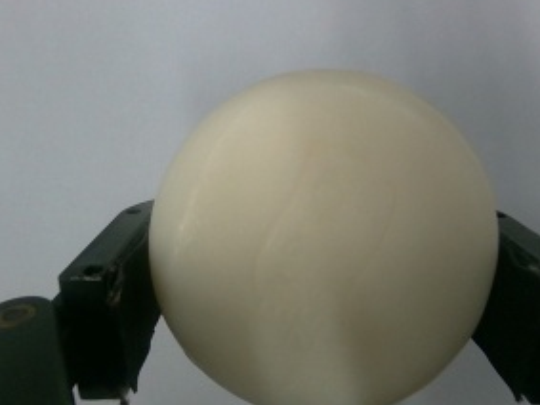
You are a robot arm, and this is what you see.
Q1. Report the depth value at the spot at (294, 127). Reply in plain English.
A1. Depth: 6.3 cm.

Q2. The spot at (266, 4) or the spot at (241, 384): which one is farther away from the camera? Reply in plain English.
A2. The spot at (266, 4) lies farther out.

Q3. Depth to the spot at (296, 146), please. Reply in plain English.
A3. About 6.2 cm.

